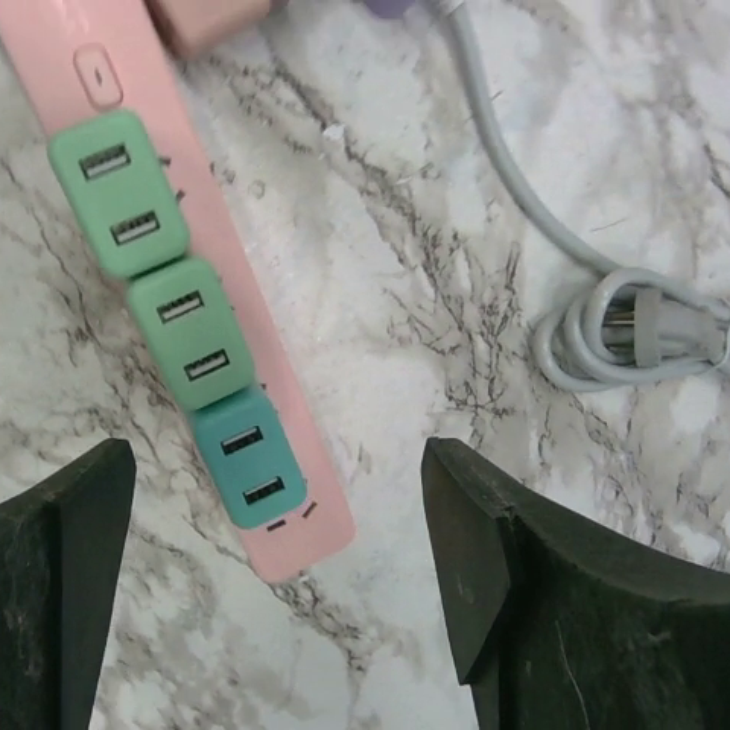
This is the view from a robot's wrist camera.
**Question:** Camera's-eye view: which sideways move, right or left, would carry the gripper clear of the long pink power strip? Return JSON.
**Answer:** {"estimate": "right"}

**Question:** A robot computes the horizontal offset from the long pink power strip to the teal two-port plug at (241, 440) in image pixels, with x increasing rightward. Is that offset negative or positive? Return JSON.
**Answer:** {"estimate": "positive"}

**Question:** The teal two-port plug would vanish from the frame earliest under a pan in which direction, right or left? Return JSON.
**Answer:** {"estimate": "right"}

